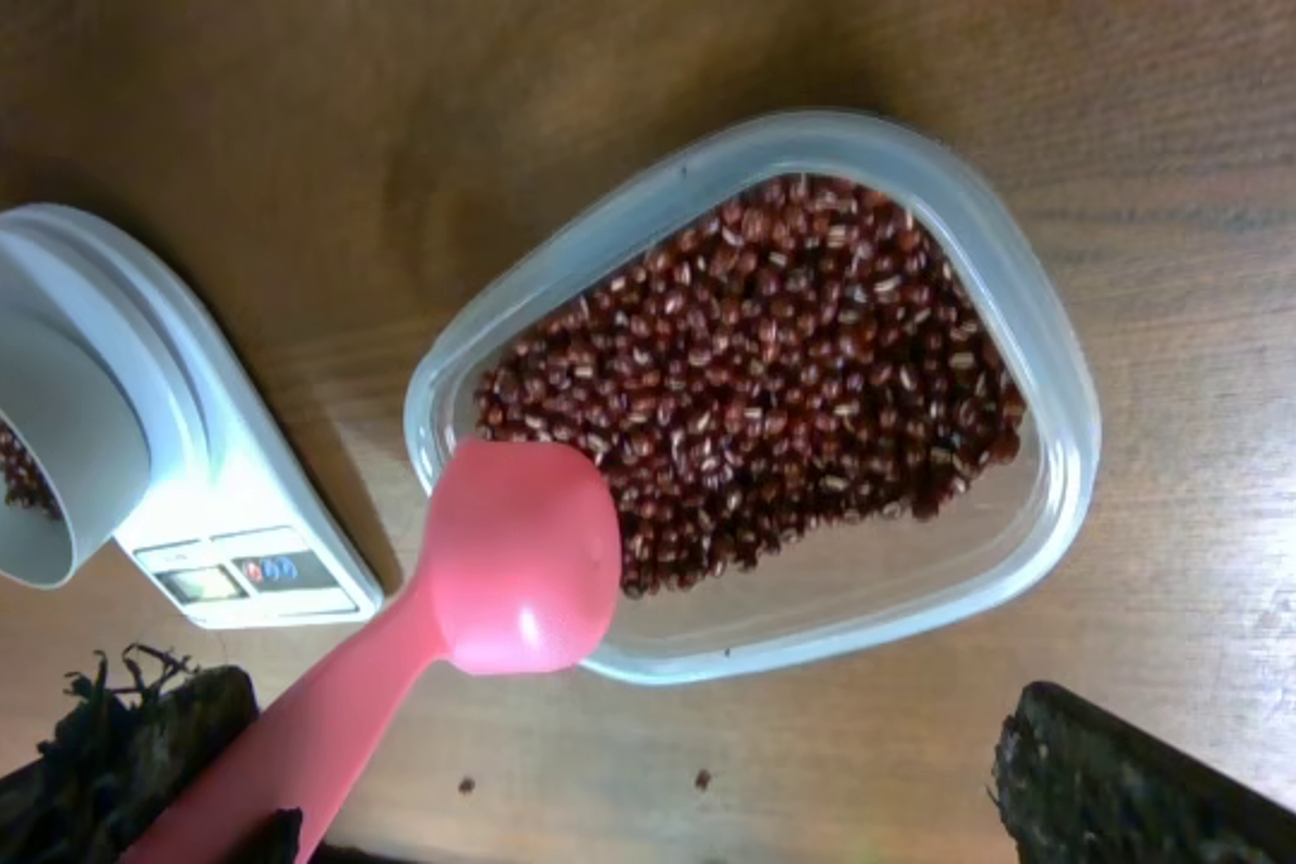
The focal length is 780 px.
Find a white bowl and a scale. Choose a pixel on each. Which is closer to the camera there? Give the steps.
White bowl: at (49, 387), depth ≈ 29.2 cm
Scale: at (229, 536), depth ≈ 37.2 cm
Comparison: 29.2 < 37.2
Closer to the camera: white bowl
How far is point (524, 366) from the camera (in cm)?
21.3
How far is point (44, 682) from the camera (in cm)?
62.3
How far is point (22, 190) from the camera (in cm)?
34.5
